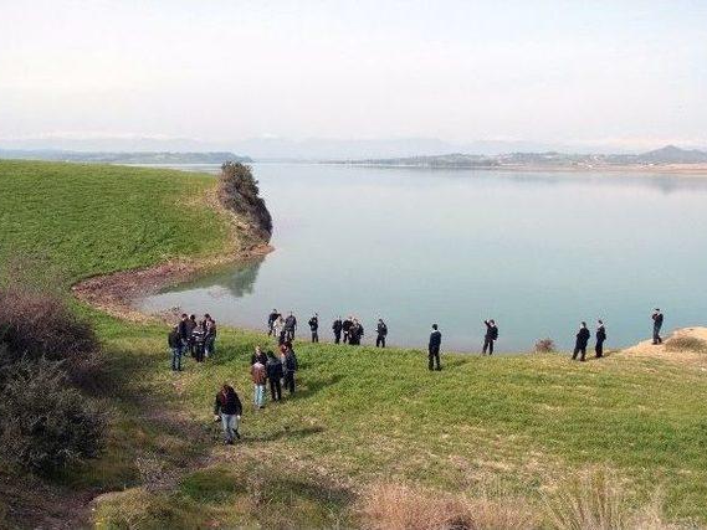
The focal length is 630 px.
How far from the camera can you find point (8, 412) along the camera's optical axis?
11.7 meters

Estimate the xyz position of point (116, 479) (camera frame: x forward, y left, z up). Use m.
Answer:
(12.24, 4.60, -4.17)

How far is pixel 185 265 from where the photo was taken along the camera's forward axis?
46857 mm

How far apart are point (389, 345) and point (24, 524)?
842 inches

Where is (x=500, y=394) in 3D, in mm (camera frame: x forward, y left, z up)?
(18906, -4418, -3894)

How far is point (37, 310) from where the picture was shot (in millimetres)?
19262

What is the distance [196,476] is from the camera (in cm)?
1246

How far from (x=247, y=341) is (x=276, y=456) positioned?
31.9 feet

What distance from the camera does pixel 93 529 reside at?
9.74 m

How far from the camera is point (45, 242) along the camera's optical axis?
4640cm

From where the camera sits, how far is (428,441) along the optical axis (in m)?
16.5

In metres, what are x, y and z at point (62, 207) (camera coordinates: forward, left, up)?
(55.50, 25.52, 5.01)

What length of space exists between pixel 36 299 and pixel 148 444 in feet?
26.2

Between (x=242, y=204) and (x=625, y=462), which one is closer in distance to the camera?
(x=625, y=462)

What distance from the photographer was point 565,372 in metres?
20.5

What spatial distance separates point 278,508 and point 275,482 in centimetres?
153

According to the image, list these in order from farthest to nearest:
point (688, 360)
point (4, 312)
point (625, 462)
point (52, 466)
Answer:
point (688, 360) > point (4, 312) > point (625, 462) > point (52, 466)

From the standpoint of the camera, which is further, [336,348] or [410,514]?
[336,348]

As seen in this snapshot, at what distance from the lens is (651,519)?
7.71 metres

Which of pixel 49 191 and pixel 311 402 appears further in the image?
pixel 49 191

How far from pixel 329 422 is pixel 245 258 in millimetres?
35321

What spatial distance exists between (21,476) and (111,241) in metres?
39.7

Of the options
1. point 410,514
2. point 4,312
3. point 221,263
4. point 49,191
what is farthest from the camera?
point 49,191
